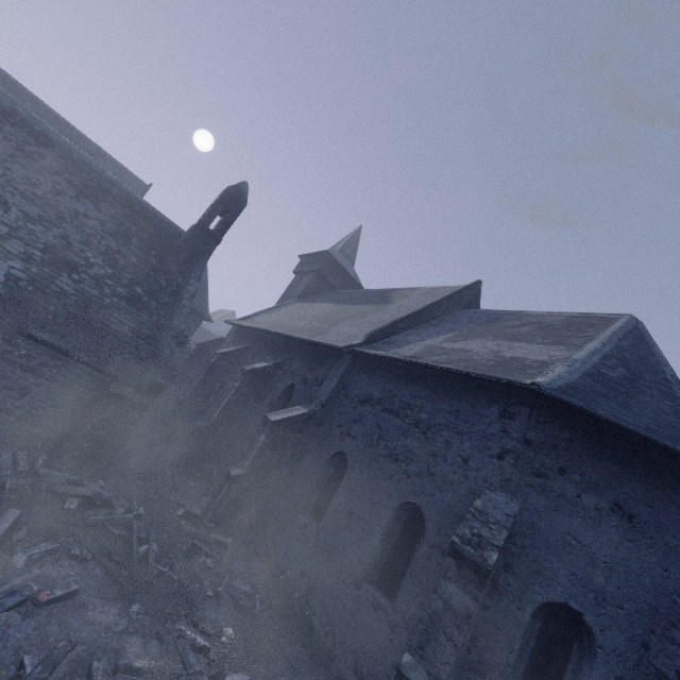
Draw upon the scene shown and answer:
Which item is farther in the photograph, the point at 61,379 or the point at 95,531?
the point at 61,379

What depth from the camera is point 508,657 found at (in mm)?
5723

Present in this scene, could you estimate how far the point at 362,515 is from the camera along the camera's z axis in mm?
8312

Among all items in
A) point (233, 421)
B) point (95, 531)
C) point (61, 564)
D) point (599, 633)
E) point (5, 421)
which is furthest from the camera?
point (233, 421)

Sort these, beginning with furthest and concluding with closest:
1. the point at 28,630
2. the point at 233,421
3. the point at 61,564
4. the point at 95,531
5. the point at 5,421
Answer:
1. the point at 233,421
2. the point at 5,421
3. the point at 95,531
4. the point at 61,564
5. the point at 28,630

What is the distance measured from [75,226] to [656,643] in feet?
58.1

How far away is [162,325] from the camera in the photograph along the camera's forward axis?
11781mm

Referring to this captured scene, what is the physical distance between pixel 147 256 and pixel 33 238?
3639 millimetres

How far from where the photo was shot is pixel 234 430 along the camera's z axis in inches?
556

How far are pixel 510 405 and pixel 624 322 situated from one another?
5.29 metres

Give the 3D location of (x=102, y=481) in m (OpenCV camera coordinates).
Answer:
(-6.29, 3.75, 9.00)

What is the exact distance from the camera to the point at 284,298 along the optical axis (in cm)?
2631

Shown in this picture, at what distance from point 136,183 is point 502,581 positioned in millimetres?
30975

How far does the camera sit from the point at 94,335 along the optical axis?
970 cm

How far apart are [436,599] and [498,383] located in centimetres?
428

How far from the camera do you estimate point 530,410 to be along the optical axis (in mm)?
7008

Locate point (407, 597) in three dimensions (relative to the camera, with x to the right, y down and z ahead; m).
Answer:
(1.31, 5.02, 6.62)

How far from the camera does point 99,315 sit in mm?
10250

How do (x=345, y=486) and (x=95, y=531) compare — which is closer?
(x=95, y=531)

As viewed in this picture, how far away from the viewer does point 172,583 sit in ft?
24.2

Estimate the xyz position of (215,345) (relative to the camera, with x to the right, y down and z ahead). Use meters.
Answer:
(-8.07, 0.38, 21.97)

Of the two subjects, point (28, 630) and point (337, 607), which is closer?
point (28, 630)

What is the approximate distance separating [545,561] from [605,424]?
281 centimetres
